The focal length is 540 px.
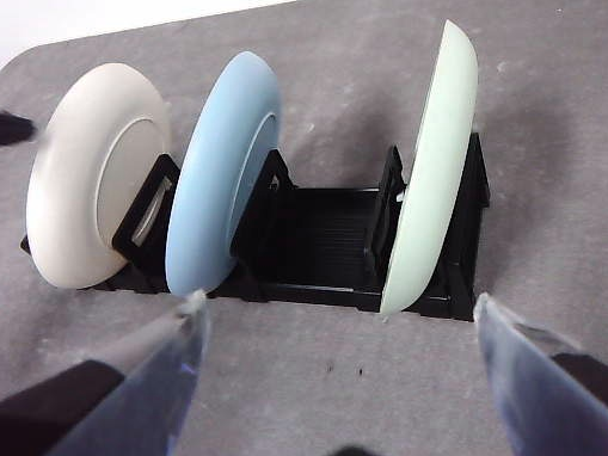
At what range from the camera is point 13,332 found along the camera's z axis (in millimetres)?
570

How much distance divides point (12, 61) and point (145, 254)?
2.233 ft

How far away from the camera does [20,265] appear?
63.2cm

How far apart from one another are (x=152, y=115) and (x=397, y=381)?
0.31 meters

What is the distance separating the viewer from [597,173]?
42.5 cm

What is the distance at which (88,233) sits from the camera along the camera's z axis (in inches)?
17.25

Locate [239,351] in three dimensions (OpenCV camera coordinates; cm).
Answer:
(-5.3, 10.2, 45.4)

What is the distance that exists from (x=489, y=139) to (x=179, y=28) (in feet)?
1.84

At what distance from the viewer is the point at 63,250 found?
16.61 inches

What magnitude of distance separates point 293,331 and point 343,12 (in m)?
0.46

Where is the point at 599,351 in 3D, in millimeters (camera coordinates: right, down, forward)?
(195, 82, 348)

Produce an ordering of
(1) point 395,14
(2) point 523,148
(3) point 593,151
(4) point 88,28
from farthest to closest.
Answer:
(4) point 88,28, (1) point 395,14, (2) point 523,148, (3) point 593,151

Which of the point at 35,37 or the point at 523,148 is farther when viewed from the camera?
the point at 35,37

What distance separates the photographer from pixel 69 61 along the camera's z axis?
2.980 ft

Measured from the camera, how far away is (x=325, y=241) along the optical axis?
486mm

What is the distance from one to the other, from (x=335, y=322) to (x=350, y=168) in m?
0.17

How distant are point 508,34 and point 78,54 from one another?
0.69m

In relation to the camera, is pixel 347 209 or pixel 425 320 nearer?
pixel 425 320

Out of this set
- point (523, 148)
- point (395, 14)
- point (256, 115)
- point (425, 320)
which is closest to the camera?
point (256, 115)

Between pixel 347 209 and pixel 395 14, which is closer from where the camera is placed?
pixel 347 209

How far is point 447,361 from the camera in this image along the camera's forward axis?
38.5 centimetres

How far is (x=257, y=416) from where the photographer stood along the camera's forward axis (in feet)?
1.35

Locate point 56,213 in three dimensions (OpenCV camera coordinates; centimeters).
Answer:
(-17.7, -1.1, 40.4)
